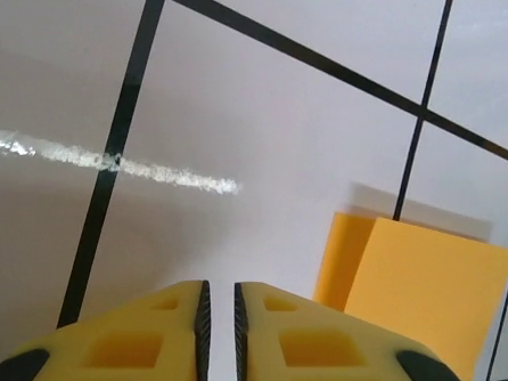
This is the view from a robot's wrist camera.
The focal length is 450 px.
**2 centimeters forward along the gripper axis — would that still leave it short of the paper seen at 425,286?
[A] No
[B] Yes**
[B] Yes

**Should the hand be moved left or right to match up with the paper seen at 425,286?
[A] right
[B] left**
[A] right

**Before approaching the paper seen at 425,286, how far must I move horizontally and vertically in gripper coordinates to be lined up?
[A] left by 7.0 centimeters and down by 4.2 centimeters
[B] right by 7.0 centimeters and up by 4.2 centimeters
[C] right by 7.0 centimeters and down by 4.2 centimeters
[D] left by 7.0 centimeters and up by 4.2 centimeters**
[C] right by 7.0 centimeters and down by 4.2 centimeters

